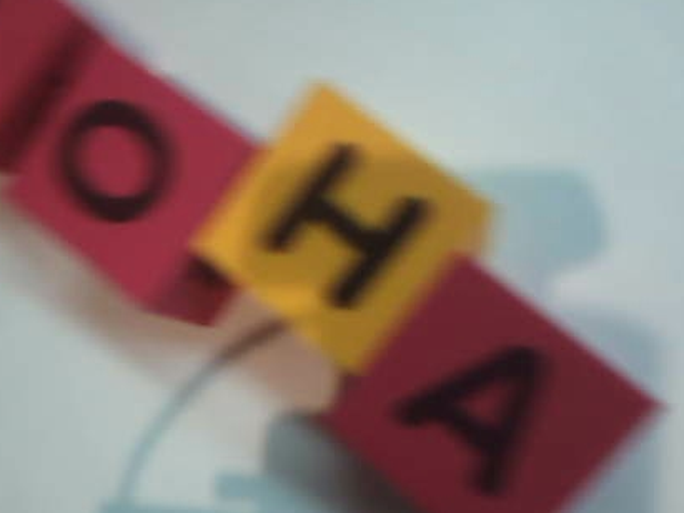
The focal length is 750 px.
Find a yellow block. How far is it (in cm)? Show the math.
Location: (338, 225)
Edge pixels: (255, 158), (425, 293)
Apparent size = sqrt((425 - 255)^2 + (293 - 158)^2) = 217 px
Physical size ≈ 5.1 cm
Distance from the camera = focal length * physical size / apparent size = 750 * 5.1 / 217 = 17.6 cm
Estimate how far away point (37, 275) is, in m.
0.248
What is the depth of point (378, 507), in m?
0.217
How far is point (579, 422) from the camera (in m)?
0.157
